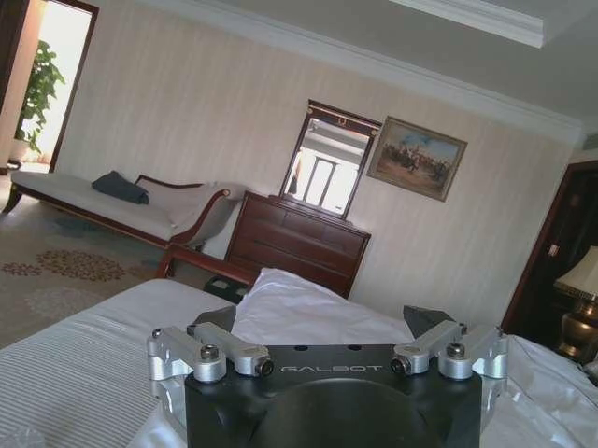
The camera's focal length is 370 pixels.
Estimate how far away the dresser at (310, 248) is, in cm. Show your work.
Actual span ≈ 114.0 cm
Opposite edges: (236, 224), (359, 265)
Apparent span = √((359 - 236)² + (265 - 224)²) = 130 px
Distance from the camera = focal length × actual span / apparent span = 370 × 114.0 / 130 = 324.5 cm
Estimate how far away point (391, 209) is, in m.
3.60
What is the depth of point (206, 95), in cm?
363.6
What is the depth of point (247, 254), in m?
3.28
